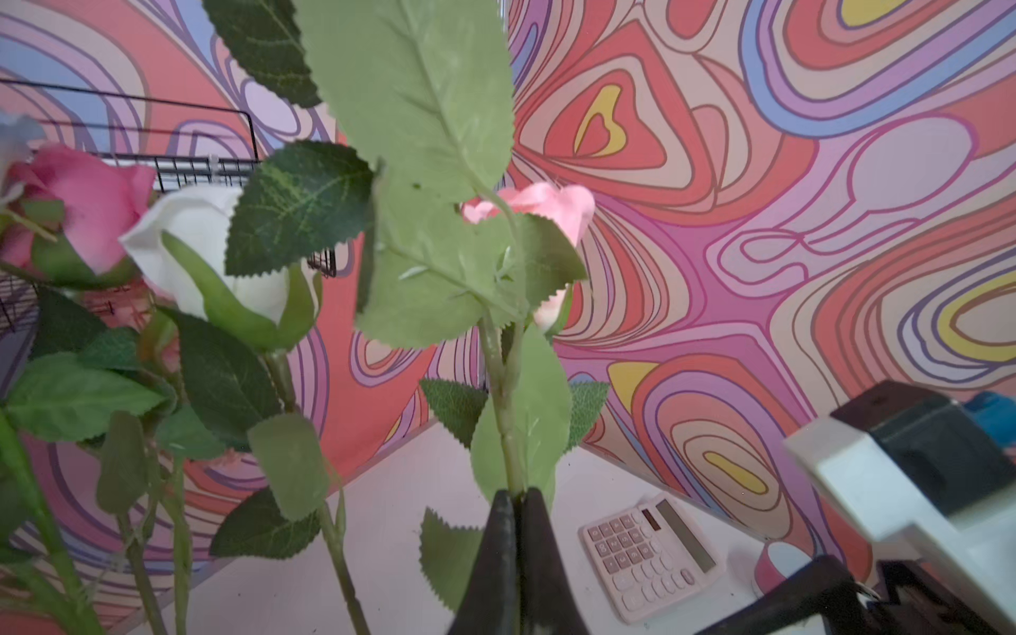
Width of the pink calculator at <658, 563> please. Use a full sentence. The pink calculator at <658, 563> has a width of 0.149 m.
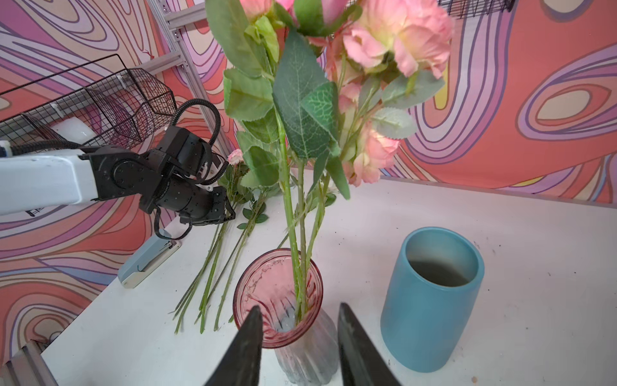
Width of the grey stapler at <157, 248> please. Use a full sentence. The grey stapler at <157, 248> has a width of 0.065 m.
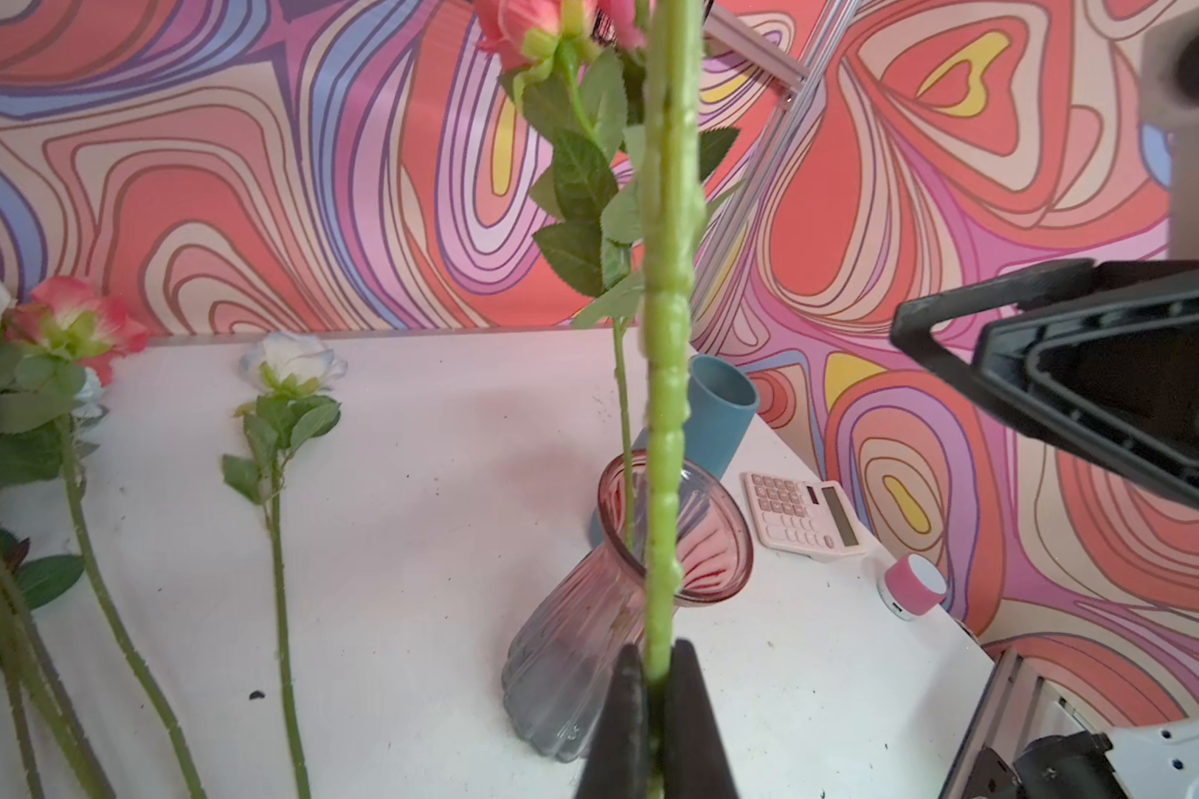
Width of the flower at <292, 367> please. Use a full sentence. The flower at <292, 367> has a width of 0.054 m.
